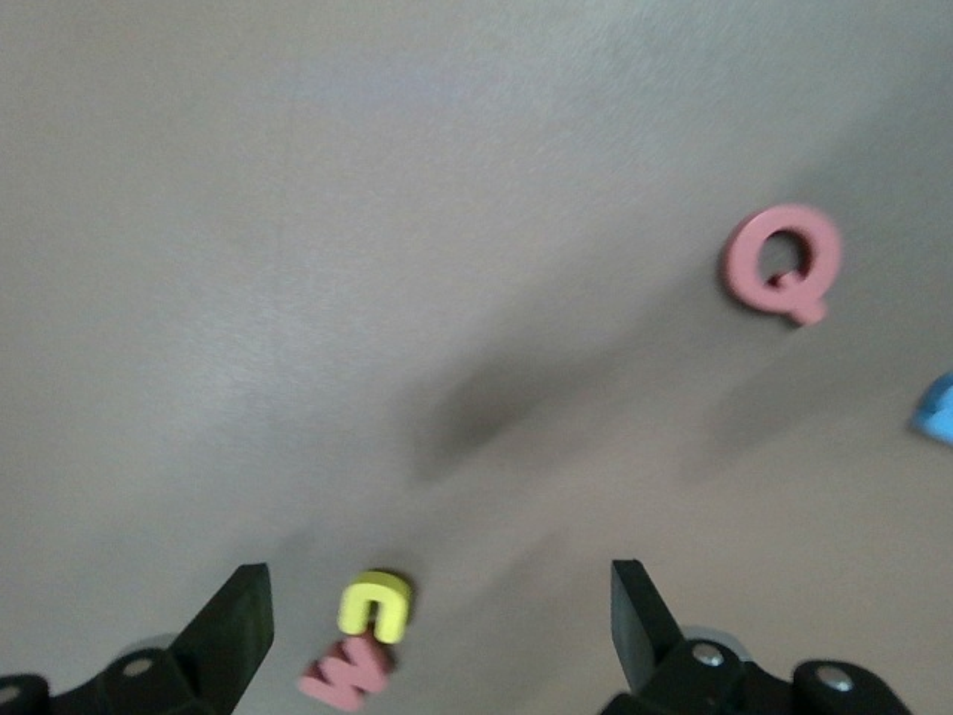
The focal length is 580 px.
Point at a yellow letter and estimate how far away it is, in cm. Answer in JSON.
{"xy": [373, 587], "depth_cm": 21.1}
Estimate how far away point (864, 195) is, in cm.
17.8
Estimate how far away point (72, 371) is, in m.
0.208
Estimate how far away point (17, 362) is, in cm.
20.9
